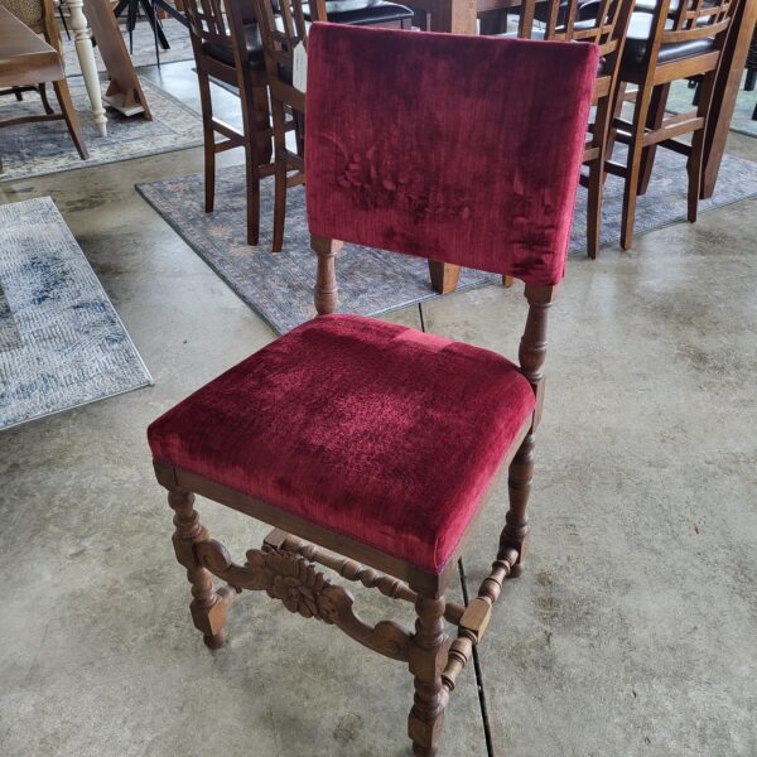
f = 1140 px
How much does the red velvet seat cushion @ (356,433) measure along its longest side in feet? 1.6 ft
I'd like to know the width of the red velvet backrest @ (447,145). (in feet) 1.3 ft
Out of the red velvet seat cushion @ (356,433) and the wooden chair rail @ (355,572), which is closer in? the red velvet seat cushion
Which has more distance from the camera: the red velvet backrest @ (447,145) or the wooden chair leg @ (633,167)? the wooden chair leg
